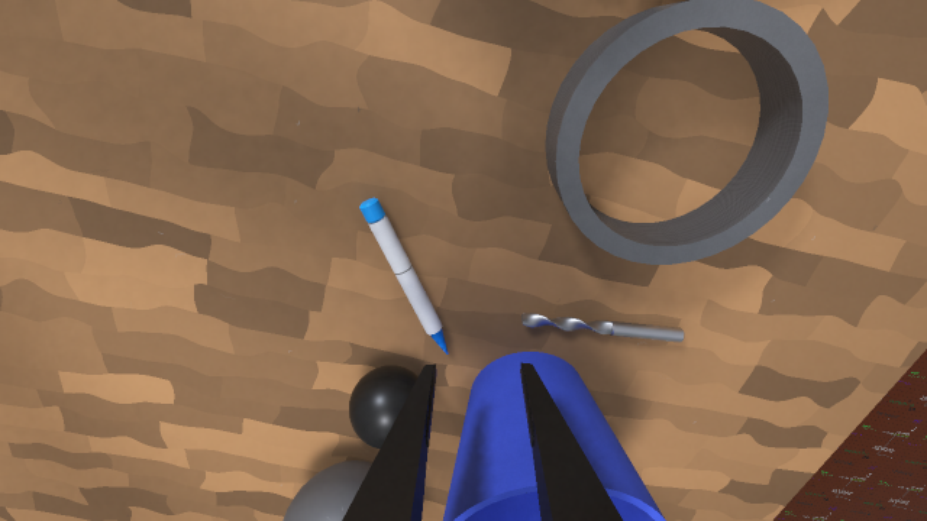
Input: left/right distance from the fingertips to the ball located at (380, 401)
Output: 4.4cm left
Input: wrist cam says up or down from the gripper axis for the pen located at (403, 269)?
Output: up
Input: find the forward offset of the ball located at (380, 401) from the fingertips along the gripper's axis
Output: about 2.5cm
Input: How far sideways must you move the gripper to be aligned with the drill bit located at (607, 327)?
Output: 6.4cm right
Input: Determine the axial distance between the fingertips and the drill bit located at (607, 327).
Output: about 5.4cm
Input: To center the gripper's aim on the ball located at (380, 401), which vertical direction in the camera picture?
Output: down
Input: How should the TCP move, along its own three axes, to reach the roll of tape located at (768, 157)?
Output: 11.0cm right, then 6.4cm up, then 4.7cm forward
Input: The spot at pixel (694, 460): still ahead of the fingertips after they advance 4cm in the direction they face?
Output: yes
